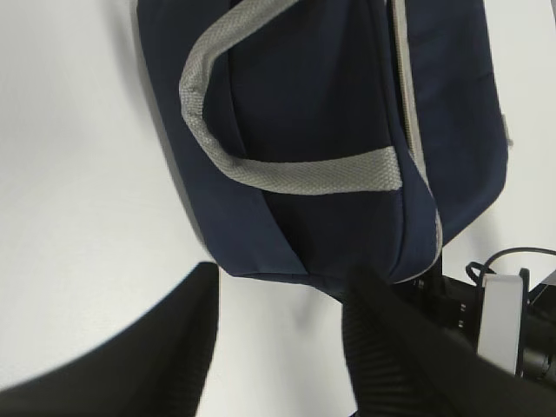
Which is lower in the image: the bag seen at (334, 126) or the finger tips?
The finger tips.
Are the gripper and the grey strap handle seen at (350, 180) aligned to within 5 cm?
Yep.
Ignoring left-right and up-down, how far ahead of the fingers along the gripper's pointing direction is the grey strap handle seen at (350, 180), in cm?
9.3 cm.
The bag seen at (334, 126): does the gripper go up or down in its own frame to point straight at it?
Up.
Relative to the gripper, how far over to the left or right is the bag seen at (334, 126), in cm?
Right 2.5 cm.
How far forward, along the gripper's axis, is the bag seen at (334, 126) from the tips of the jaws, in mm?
108 mm.
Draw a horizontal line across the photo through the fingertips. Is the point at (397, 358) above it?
Nope.
